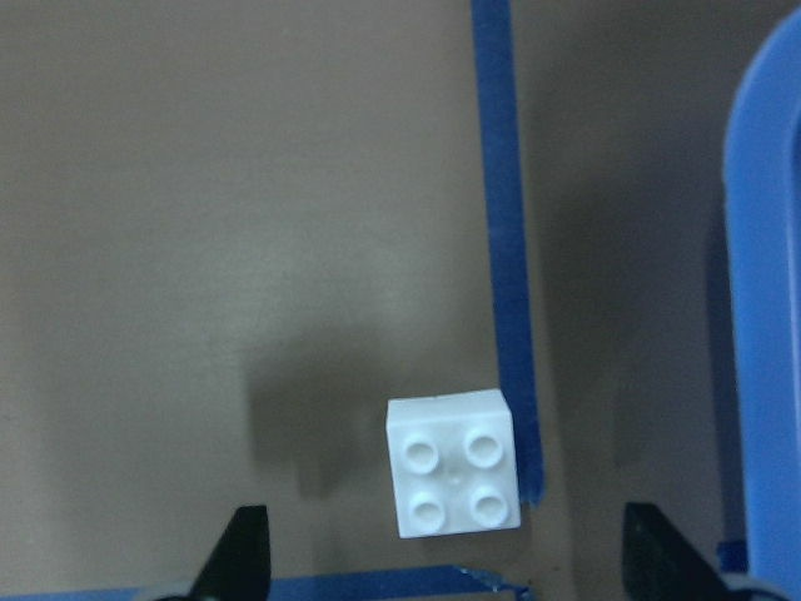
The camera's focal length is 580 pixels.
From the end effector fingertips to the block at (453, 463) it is 2 cm.
